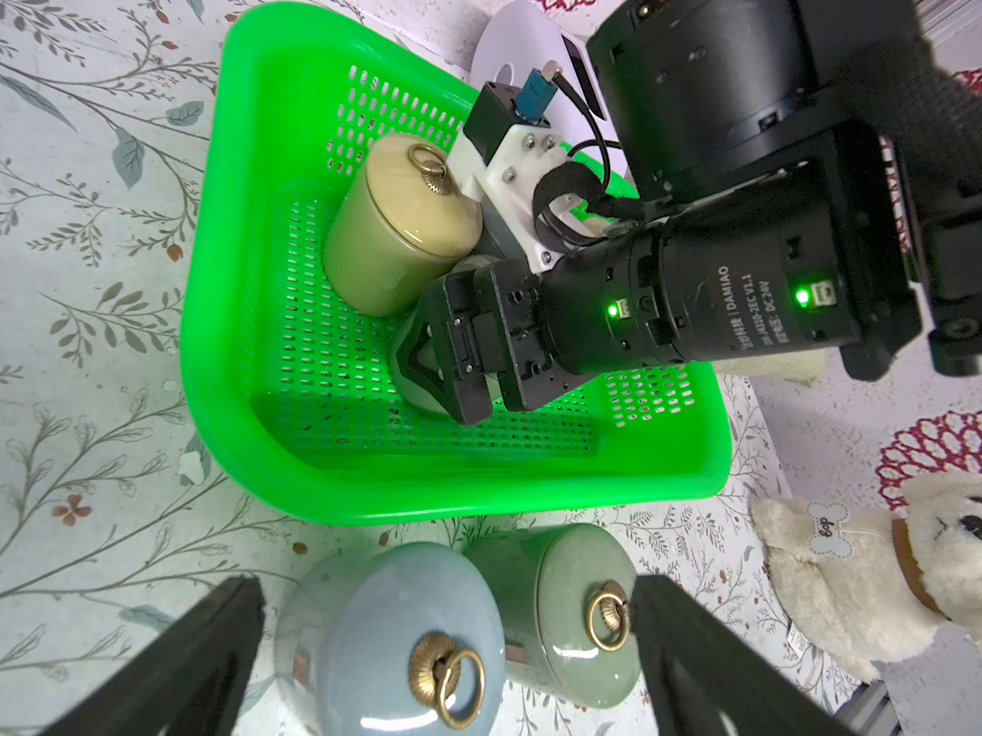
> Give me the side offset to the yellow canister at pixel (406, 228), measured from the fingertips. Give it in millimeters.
left by 27 millimeters
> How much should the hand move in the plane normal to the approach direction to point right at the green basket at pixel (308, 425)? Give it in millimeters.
left by 88 millimeters, down by 52 millimeters
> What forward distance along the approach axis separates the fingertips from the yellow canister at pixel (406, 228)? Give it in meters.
0.167 meters
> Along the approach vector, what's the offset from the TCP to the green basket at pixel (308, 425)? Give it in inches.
5.5 inches
